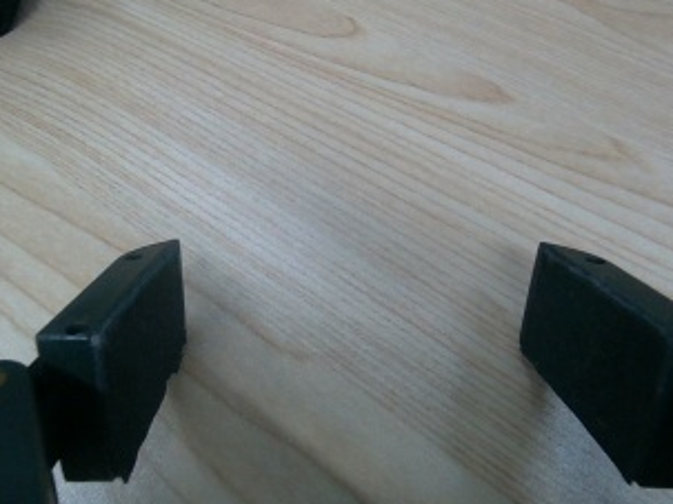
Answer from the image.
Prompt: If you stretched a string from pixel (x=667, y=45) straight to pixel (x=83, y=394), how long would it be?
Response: 7.2 inches.

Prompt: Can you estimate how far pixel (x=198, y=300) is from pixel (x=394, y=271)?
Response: 1.8 inches.

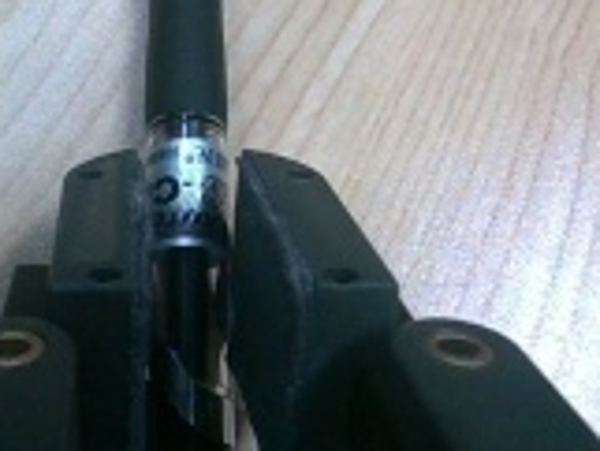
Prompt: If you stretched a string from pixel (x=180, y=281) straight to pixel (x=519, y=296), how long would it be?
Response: 2.1 inches.

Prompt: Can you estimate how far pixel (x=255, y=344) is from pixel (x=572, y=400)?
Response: 2.0 inches.

